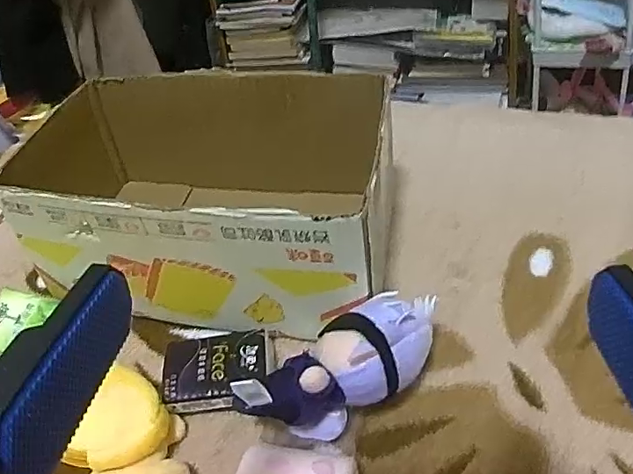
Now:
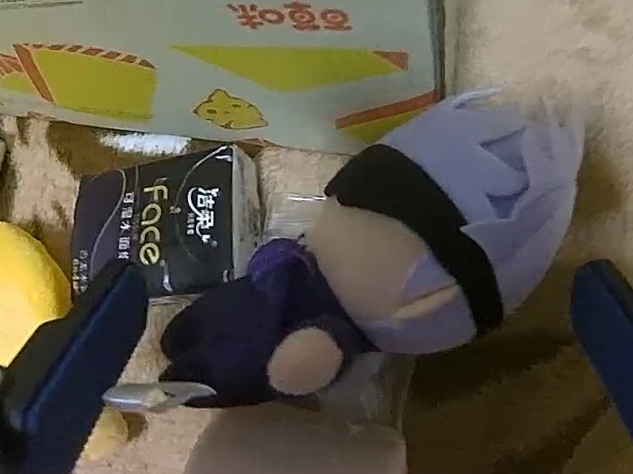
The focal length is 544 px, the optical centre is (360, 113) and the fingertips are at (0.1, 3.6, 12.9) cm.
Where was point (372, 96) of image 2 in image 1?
[339, 299]
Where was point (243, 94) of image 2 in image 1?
[277, 297]
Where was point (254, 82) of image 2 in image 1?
[284, 290]
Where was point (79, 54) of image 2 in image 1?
[194, 269]
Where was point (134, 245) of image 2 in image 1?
[207, 372]
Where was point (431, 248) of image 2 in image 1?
[365, 336]
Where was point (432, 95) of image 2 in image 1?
[367, 297]
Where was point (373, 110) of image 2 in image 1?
[338, 307]
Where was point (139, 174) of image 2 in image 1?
[208, 341]
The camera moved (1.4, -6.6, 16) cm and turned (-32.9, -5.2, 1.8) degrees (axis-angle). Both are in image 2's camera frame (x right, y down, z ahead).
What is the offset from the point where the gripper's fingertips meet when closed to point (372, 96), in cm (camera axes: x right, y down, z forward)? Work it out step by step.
Match in image 1: (339, 299)
Lens distortion: too large to triangulate
Depth ≈ 13.9 cm
Right of the camera = (x - centre x) * depth / focal length = (372 - 360) * 13.9 / 544 = 0.3 cm
Down from the camera = (y - centre y) * depth / focal length = (96 - 113) * 13.9 / 544 = -0.4 cm
Offset = (right, down, depth) - fingertips = (0.3, -0.4, 13.9) - (0.1, 3.6, 12.9) = (0.2, -4.0, 1.0) cm
Between the fingers? no
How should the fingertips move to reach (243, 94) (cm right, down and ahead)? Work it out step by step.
Match in image 1: (277, 297)
Lens distortion: too large to triangulate
Depth ≈ 15.0 cm
Right of the camera = (x - centre x) * depth / focal length = (243 - 360) * 15.0 / 544 = -3.2 cm
Down from the camera = (y - centre y) * depth / focal length = (94 - 113) * 15.0 / 544 = -0.5 cm
Offset = (right, down, depth) - fingertips = (-3.2, -0.5, 15.0) - (0.1, 3.6, 12.9) = (-3.3, -4.1, 2.1) cm
Between the fingers? no
